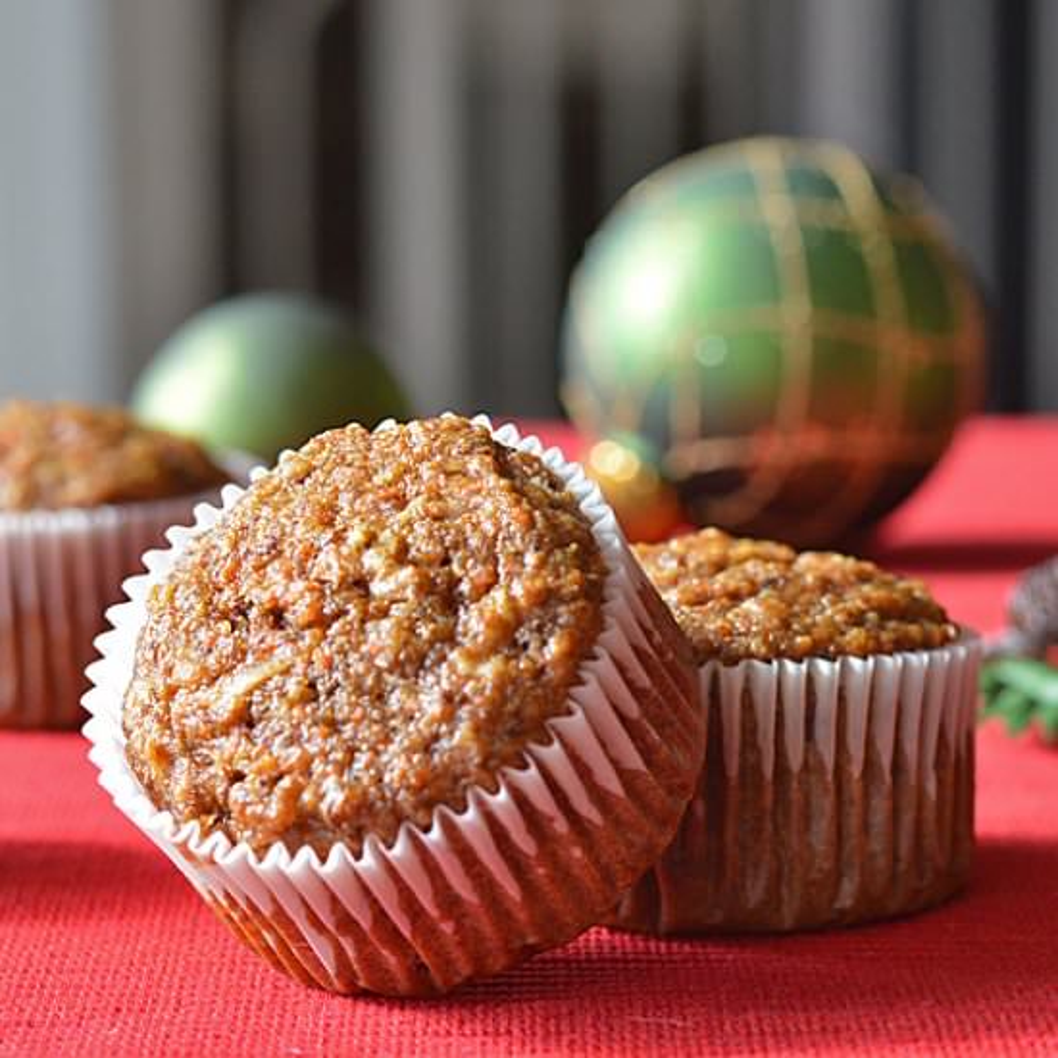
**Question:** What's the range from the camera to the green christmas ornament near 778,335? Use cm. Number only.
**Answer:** 67.3

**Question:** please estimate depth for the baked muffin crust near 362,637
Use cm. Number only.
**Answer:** 41.0

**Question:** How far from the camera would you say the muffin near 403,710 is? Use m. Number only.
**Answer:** 0.405

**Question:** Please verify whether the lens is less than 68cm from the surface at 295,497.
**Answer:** yes

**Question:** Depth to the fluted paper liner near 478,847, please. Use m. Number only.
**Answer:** 0.401

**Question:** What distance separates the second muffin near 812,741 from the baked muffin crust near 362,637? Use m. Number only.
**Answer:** 0.066

